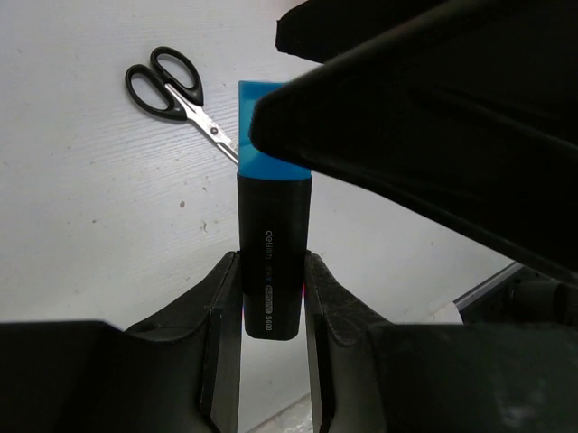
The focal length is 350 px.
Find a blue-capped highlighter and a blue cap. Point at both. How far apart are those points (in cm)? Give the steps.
Blue-capped highlighter: at (274, 187), depth ~ 12.6 cm
Blue cap: at (256, 164), depth ~ 12.4 cm
Difference in the image plane ~ 1.0 cm
Depth difference = 12.6 - 12.4 = 0.2 cm
Total distance = sqrt(difference in the image plane**2 + depth difference**2) = sqrt(1.0**2 + 0.2**2) = 1.0 cm
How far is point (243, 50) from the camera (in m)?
0.355
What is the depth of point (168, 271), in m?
0.298
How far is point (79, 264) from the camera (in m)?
0.272
